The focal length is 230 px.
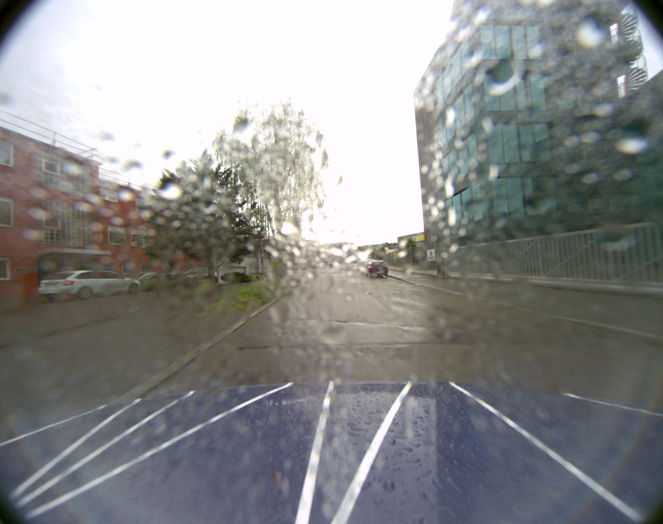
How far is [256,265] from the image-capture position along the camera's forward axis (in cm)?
4127

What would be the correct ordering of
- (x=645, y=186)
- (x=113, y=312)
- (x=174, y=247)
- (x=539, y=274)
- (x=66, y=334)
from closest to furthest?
(x=66, y=334)
(x=113, y=312)
(x=539, y=274)
(x=174, y=247)
(x=645, y=186)

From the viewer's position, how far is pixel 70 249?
49.7ft

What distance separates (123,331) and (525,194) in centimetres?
2417

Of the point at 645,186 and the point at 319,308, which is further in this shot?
the point at 645,186

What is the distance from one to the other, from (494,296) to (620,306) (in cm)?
310

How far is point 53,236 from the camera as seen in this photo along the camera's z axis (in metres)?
14.5

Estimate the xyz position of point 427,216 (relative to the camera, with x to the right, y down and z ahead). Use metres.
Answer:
(10.73, -5.45, 26.37)

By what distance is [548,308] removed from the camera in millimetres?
6828

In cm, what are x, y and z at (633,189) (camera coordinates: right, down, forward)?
(2215, -554, 1714)

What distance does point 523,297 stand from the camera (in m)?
8.58

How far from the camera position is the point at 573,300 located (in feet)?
25.7

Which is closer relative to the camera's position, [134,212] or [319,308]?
[319,308]

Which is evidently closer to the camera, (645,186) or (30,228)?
(30,228)

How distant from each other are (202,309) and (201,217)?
8.31 m

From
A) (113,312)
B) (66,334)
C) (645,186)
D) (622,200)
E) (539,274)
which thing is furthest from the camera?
(622,200)

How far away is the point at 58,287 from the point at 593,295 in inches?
862

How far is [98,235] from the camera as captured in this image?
16.5m

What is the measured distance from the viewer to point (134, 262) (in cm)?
2139

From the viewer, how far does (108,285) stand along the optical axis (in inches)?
497

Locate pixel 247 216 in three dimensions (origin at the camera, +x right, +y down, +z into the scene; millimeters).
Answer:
(-5295, -2995, 14502)

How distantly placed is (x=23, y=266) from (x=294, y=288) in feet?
49.7

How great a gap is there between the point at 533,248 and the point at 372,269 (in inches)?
461
